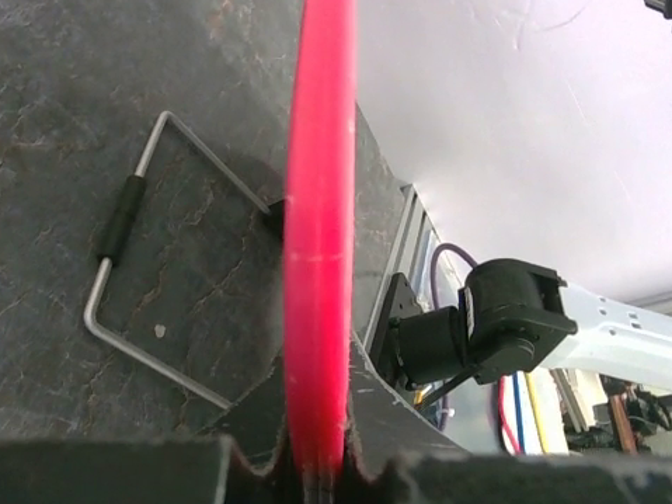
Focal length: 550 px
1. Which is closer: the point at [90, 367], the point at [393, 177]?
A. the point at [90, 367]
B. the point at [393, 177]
A
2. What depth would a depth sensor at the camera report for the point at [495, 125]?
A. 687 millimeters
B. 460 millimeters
A
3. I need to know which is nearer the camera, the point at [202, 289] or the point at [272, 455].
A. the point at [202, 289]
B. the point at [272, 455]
B
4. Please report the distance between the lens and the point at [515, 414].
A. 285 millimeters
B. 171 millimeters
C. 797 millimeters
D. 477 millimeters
C
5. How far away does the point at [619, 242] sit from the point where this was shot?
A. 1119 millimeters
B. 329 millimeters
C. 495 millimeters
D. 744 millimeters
D
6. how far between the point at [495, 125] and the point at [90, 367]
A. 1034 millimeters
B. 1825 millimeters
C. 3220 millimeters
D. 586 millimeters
D
